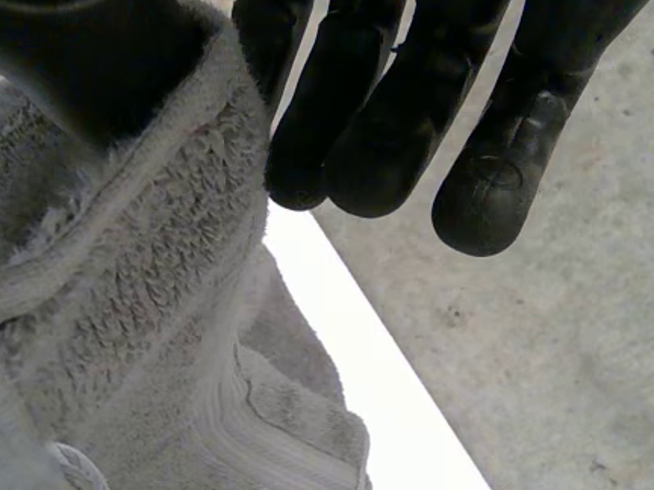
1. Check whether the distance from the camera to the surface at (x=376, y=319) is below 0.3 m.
Nope
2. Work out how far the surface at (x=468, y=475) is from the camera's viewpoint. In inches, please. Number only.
24.6
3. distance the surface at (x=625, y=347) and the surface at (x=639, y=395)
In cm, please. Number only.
4.7
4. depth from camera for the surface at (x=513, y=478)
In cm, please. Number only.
63.6
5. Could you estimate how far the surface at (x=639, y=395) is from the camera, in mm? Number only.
587
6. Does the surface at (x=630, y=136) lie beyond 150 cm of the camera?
Nope
